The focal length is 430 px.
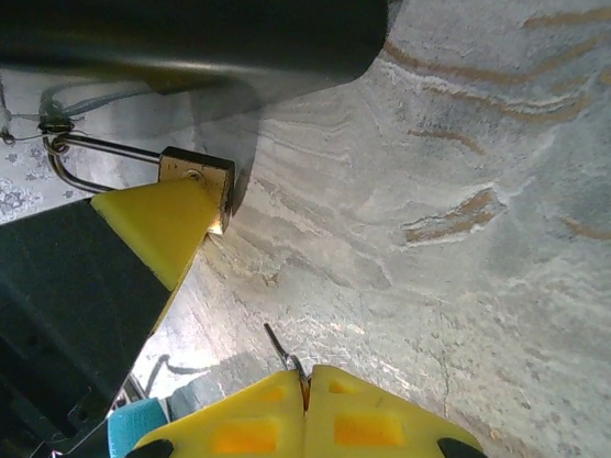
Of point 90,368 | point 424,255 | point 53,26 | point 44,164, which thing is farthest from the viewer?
point 44,164

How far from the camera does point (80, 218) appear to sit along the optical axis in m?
0.124

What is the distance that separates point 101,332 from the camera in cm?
12.5

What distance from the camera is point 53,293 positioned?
0.119m

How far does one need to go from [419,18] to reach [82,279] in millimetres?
111

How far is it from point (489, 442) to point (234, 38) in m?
0.090

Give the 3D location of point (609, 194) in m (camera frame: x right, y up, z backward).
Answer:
(0.043, 0.005, -0.061)

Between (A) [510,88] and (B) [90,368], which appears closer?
(A) [510,88]

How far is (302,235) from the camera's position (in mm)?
131

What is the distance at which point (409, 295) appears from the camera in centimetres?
9.7

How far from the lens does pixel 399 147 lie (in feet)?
0.305

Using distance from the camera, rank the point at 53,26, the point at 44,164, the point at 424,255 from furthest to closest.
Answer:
the point at 44,164 > the point at 424,255 > the point at 53,26

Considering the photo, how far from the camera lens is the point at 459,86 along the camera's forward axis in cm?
7.9

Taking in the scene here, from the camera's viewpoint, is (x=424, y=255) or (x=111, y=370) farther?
(x=111, y=370)

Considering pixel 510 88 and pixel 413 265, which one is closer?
pixel 510 88

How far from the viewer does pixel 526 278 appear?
7.3cm

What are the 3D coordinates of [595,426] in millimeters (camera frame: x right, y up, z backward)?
(46, -31, -67)

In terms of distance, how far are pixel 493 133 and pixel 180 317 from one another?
22.7cm

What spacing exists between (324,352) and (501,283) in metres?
0.066

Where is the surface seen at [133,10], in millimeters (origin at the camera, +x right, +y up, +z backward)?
(-25, 32, -63)

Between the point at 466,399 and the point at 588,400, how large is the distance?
24 millimetres

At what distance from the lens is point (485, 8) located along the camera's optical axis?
7.2 centimetres

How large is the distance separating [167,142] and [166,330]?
0.448 ft
